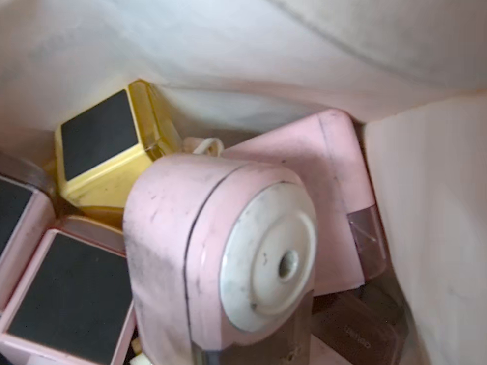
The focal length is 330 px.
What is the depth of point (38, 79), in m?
0.14
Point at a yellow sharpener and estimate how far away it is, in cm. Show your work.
Location: (108, 143)
Endpoints: (69, 202), (155, 92)
Apparent size = √((155 − 69)² + (202 − 92)²) = 140 px
Physical size ≈ 6.2 cm
Distance = focal length × physical size / apparent size = 330 × 6.2 / 140 = 14.6 cm
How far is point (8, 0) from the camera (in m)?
0.10
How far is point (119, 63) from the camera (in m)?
0.14
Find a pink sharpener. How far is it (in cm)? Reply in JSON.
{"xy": [220, 219], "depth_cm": 8.9}
